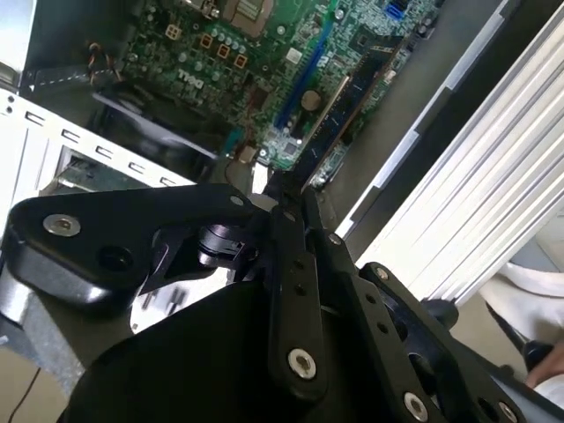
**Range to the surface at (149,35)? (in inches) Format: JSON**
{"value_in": 13.1}

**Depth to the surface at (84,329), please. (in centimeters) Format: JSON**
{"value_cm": 6.4}

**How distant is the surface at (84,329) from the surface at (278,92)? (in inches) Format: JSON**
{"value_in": 13.1}

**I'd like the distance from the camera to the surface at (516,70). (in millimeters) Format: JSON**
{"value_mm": 364}

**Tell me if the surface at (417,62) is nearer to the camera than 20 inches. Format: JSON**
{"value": true}

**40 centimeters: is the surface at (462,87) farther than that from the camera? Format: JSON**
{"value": false}

